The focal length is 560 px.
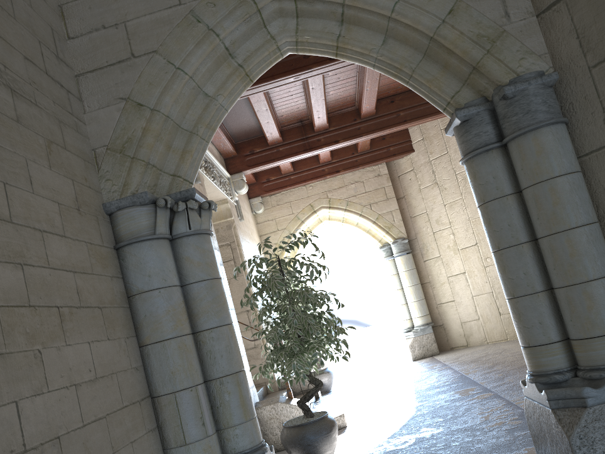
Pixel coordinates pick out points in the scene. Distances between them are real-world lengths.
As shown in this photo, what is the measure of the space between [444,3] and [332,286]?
7.77 metres

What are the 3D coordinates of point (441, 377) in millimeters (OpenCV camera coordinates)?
(1499, 1624, 5934)

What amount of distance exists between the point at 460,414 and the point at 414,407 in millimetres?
729

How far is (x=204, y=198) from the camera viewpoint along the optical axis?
288cm

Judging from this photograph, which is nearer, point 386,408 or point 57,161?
point 57,161

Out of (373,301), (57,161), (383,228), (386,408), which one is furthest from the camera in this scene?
(373,301)

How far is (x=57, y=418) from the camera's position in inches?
66.1

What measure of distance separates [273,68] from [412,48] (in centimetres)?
211

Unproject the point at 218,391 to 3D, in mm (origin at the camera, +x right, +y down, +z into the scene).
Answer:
(-390, 766, 2550)

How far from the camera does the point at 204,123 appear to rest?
9.12 ft

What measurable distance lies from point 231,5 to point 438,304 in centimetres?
638

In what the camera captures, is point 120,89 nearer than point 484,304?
Yes

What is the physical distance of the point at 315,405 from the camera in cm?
559

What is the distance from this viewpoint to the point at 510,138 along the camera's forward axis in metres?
2.53

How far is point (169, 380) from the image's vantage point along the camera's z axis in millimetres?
2415

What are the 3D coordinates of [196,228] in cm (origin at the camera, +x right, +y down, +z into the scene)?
(-52, 1, 270)

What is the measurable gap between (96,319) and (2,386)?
2.24ft

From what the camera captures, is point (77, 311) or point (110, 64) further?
point (110, 64)

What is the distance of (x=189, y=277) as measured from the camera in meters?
2.64

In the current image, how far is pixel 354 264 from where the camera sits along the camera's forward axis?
10.1m

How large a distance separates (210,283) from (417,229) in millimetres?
6098

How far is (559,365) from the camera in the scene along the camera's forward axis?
8.07 feet

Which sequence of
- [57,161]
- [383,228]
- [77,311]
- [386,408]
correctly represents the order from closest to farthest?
[77,311] < [57,161] < [386,408] < [383,228]
